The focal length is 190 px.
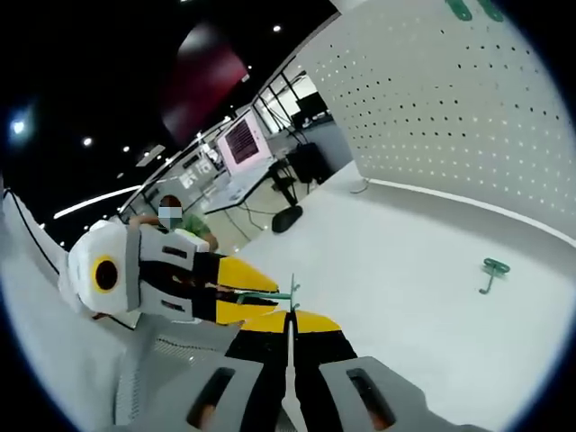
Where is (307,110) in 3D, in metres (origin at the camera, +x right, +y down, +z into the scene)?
(0.236, -1.645, 2.427)

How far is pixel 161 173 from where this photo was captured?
4759 mm

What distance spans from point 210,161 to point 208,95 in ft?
17.104

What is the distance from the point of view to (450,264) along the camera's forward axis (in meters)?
0.186

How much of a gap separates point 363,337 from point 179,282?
8.32 inches

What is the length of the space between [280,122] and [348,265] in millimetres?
5825

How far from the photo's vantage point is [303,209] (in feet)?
1.753

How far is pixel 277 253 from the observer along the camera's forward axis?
1.412 feet

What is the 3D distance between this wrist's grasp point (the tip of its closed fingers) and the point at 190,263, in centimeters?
9.4

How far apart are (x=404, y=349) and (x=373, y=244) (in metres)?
0.185

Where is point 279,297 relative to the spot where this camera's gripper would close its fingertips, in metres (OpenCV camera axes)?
(-0.020, 0.000, 0.007)

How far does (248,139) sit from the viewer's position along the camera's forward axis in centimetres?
71.7

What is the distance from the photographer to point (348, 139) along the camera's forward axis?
413mm

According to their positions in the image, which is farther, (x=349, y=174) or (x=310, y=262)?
(x=349, y=174)

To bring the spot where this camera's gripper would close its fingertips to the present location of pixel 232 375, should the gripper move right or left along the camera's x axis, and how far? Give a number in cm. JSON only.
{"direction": "left", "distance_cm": 3.2}

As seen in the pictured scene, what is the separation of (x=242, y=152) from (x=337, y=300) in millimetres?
730

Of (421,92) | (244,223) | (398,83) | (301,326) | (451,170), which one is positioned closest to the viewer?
(301,326)

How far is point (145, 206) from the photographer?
465.9cm

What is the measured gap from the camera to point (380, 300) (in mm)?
217

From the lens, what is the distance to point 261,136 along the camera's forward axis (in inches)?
26.42

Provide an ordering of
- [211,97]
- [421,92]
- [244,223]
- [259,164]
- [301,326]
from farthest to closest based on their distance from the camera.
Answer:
[244,223], [259,164], [211,97], [421,92], [301,326]

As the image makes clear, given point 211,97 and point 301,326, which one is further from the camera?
point 211,97

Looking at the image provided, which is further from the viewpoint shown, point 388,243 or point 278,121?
point 278,121

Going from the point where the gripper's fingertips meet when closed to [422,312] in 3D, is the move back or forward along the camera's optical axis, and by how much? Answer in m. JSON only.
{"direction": "forward", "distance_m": 0.040}

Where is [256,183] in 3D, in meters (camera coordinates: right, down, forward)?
(-0.118, -0.136, 0.638)

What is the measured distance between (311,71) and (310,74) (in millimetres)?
11

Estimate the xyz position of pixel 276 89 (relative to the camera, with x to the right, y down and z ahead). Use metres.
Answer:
(-0.424, -3.915, 4.584)
